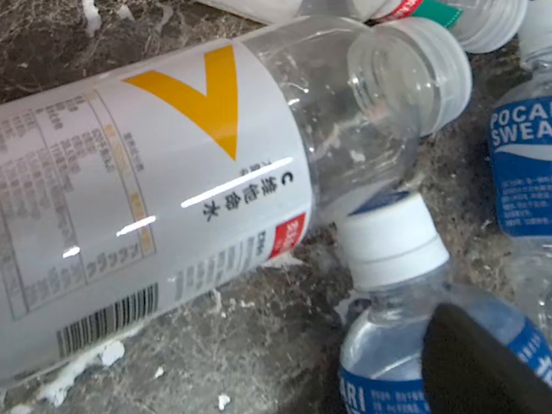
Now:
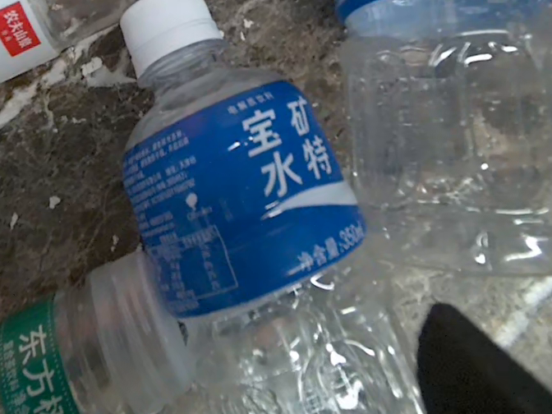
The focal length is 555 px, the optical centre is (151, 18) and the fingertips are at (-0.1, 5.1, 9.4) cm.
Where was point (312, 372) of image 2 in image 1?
out of view
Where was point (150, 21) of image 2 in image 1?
[395, 236]
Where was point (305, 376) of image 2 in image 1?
out of view
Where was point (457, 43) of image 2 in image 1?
out of view
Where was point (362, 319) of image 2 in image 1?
out of view
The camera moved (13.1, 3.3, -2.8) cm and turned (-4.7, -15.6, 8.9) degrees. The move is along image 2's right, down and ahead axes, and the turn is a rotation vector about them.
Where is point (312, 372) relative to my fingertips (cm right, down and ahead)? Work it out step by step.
In image 1: out of view, so can't triangulate
Depth ≈ 13.9 cm
Right of the camera ≈ 4.0 cm
Down from the camera ≈ 8.3 cm
Offset = (right, down, depth) - fingertips = (4.0, 8.3, 13.9) - (-0.1, 5.1, 9.4) = (4.1, 3.2, 4.5) cm
If I closed now, would that point be between the fingertips? no
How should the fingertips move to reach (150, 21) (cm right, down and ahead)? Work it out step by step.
In image 1: (395, 236)
Lens distortion: small
Corrected for the turn = (395, 236) rotated by (4.7, 15.6, -8.9) degrees = (629, 161)
Parallax in x = 629 - 150 = 479 px
Pixels from centre = 629 - 151 = 478 px
Depth = (focal length × move right - pixels from centre × move ahead) / parallax = (555 × 13.1 - 478 × (-2.8)) / 479 = (7270.5 - (-1338.4)) / 479 = 8608.9 / 479 = 18.0 cm
Right of the camera = (x - centre x) × depth / focal length = (150 - 151) × 18.0 / 555 = 0.0 cm
Down from the camera = (y - centre y) × depth / focal length = (21 - 18) × 18.0 / 555 = 0.1 cm
Offset = (right, down, depth) - fingertips = (0.0, 0.1, 18.0) - (-0.1, 5.1, 9.4) = (0.1, -5.0, 8.6) cm
If I closed now, would that point be between the fingertips? no
